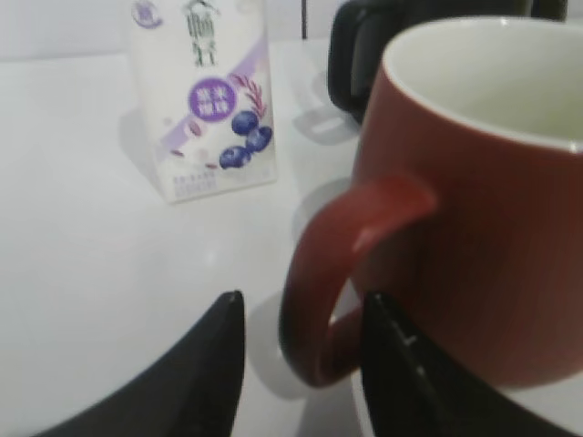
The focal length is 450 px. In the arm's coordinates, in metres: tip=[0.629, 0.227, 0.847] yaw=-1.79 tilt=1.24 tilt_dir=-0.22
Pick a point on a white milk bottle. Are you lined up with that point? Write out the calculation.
White milk bottle: at (204, 100)
Going straight down, the gripper lands at: (300, 320)
Offset right in the image: about -0.038 m
Offset up in the image: about 0.092 m
Image right, in the arm's axes = (cos(yaw), sin(yaw)) = (cos(-1.79), sin(-1.79)) = (-0.217, -0.976)
Image up, in the arm's axes = (-sin(yaw), cos(yaw)) = (0.976, -0.217)
Move = offset right * image right + offset up * image up = -0.038 * (-0.217, -0.976) + 0.092 * (0.976, -0.217) = (0.098, 0.017) m
Target = tip + move = (0.629, 0.227) + (0.098, 0.017) = (0.727, 0.244) m
Length of the move = sqrt(0.098^2 + 0.017^2) = 0.099 m
Lined up (within 0.02 m)? 0.099 >= 0.02, so no
